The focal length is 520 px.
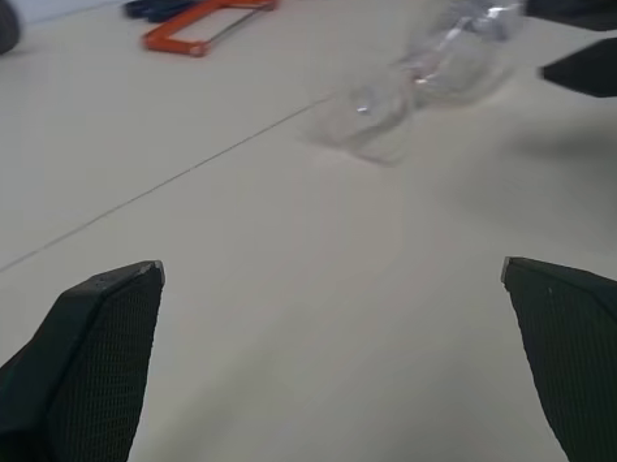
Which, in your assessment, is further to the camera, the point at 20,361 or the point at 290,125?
the point at 290,125

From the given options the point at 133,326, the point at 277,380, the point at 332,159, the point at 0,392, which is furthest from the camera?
the point at 332,159

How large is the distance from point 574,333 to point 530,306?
0.61 inches

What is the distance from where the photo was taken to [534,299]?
0.093 m

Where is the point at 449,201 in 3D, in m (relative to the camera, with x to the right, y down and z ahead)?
(0.071, -0.015, 0.262)

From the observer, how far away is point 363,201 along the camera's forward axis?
0.264 m

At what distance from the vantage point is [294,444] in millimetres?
154

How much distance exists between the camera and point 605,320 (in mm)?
72

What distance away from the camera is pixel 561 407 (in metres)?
0.083

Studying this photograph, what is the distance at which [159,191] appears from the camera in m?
0.274

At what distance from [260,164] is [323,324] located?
129 millimetres

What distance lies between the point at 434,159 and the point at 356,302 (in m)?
0.129

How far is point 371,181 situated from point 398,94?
0.386 feet

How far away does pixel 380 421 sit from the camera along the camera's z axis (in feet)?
0.517

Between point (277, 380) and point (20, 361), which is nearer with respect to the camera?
point (20, 361)

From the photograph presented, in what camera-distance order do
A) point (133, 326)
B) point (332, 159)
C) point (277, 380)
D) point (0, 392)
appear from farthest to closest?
1. point (332, 159)
2. point (277, 380)
3. point (133, 326)
4. point (0, 392)

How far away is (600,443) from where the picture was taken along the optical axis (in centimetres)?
7.3

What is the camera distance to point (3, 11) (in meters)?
0.445

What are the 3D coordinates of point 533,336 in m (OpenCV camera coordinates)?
(0.040, 0.019, 0.093)

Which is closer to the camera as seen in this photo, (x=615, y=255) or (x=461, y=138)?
(x=615, y=255)

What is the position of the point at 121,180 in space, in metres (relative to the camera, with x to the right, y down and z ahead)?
(-0.104, -0.028, 0.285)

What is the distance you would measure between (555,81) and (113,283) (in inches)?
9.93

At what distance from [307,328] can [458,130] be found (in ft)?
0.625
